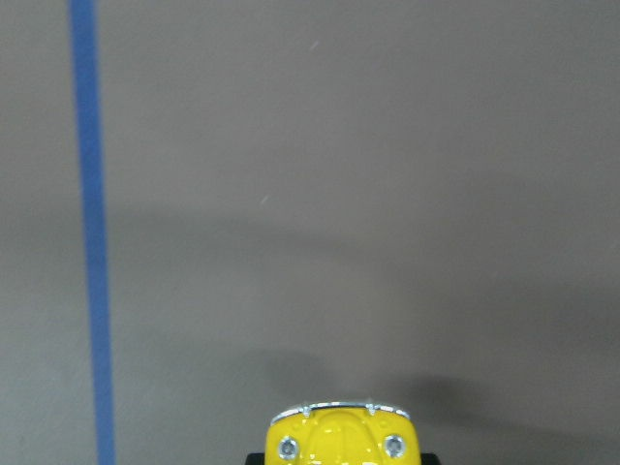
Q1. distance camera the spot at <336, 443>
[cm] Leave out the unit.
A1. 13.3

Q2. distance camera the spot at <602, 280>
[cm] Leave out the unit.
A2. 18.5

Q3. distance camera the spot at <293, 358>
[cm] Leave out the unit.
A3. 20.7

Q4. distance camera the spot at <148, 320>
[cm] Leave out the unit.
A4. 20.5

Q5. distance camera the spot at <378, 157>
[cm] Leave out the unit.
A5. 17.6

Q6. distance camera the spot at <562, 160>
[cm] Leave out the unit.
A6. 17.0

